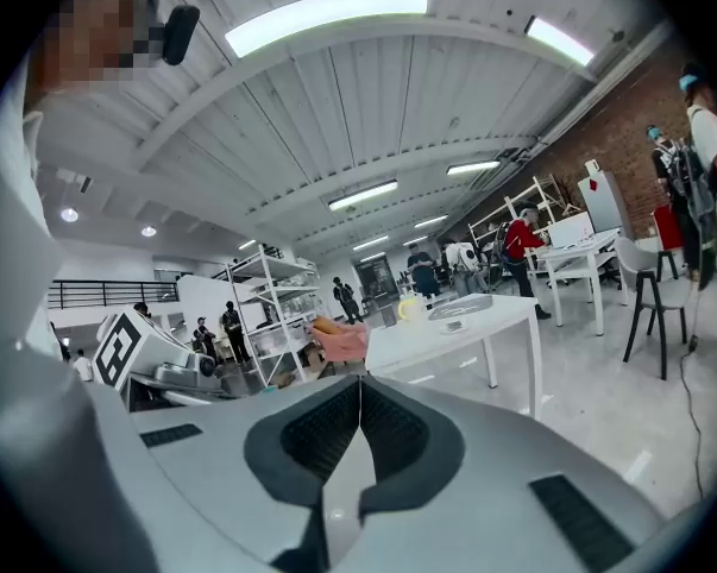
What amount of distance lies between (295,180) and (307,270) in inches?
62.96

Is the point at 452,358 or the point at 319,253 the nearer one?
the point at 452,358

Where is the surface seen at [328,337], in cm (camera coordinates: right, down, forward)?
(-38.2, 64.7, 223.9)

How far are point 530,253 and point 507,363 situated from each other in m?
2.99

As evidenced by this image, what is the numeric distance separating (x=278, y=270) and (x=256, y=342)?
4.066 feet

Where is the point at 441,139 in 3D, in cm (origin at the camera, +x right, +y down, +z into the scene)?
(128.0, -230.2, 217.5)

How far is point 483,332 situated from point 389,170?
272.3 centimetres

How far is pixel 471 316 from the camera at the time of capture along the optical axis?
750 mm

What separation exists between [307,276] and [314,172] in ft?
6.03

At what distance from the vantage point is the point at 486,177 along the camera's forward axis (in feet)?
11.03

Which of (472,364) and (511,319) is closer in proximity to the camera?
(511,319)

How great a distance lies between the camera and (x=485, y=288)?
11.642 ft

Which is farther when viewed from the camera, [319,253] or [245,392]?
[319,253]

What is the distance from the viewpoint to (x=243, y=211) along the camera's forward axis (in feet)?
8.21

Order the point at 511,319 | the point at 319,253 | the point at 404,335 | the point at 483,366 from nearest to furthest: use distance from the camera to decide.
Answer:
the point at 511,319
the point at 404,335
the point at 483,366
the point at 319,253

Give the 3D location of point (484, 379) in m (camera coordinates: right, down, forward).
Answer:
(1.050, 0.786, 1.210)

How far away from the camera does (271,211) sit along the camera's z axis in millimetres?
2634

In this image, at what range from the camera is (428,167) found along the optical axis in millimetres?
2896

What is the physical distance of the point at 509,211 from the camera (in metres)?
3.31

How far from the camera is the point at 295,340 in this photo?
215.8 centimetres

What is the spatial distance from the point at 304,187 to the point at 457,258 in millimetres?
2798

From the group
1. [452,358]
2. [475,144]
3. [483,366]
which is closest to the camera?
[483,366]

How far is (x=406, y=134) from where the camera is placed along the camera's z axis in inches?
78.75
